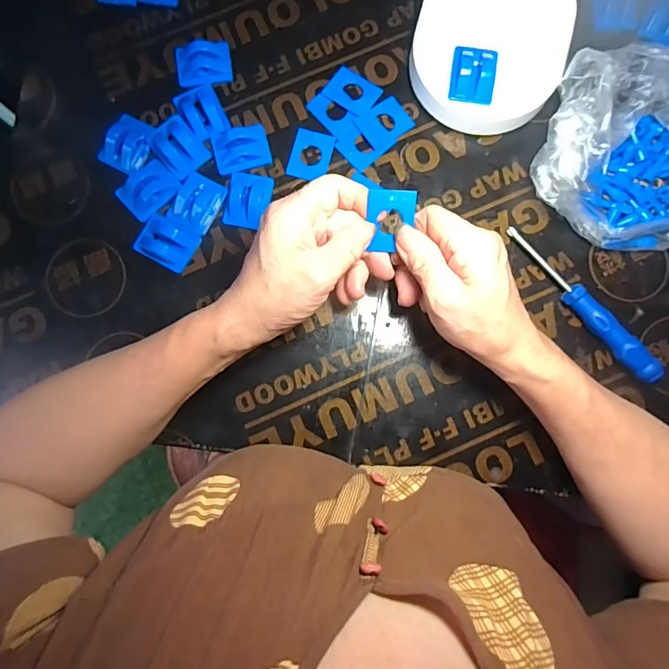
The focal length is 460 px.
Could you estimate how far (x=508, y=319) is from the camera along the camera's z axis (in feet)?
0.945

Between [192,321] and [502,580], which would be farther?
[192,321]

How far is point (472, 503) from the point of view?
290 millimetres

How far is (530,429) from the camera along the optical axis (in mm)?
351

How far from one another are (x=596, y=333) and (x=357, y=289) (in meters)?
0.188

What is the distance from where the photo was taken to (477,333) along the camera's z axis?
0.290 metres

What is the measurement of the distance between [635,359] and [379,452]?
0.669 feet

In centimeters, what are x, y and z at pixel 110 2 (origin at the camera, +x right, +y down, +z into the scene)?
(-19.1, -28.3, 38.8)

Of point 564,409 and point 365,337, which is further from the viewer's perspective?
point 365,337

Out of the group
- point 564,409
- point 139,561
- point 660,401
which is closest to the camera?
point 139,561

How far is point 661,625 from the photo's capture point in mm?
263

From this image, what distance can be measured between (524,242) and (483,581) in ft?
0.810

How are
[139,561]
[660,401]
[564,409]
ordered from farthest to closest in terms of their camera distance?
[660,401]
[564,409]
[139,561]

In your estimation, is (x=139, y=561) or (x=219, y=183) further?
(x=219, y=183)

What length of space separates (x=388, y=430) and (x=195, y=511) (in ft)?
0.506

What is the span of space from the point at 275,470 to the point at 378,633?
0.372 feet

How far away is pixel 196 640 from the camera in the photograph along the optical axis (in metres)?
0.189

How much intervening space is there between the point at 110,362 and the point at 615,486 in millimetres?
342

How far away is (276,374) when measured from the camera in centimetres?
35.5

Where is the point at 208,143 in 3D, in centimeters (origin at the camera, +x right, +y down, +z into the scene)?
(-10.3, -15.6, 37.2)

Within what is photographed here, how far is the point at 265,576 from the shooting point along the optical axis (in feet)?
0.723

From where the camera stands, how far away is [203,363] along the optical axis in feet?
0.980

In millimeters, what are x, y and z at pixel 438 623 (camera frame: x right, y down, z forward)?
(50, 138, 218)
